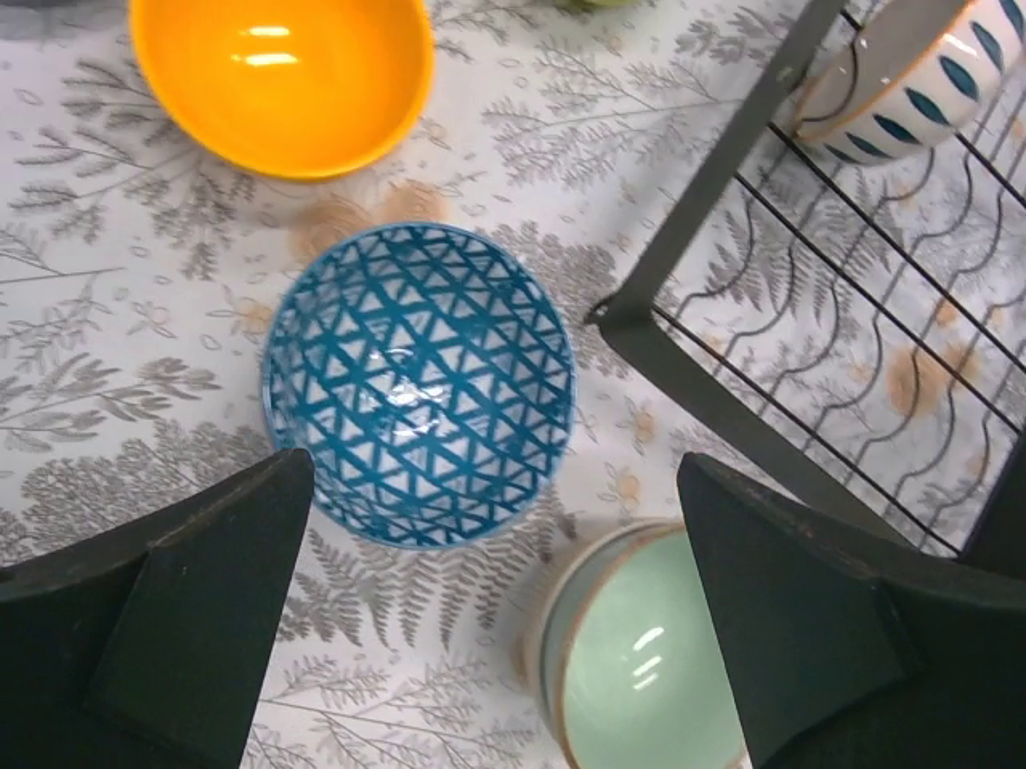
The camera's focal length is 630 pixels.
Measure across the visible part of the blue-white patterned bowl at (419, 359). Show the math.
Actual span ≈ 11.5 cm
Edge pixels: (327, 251), (513, 516)
Span in pixels = √((513 − 327)² + (516 − 251)²) = 324 px
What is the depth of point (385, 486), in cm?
25.0
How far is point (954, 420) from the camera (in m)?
0.400
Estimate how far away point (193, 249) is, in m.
0.282
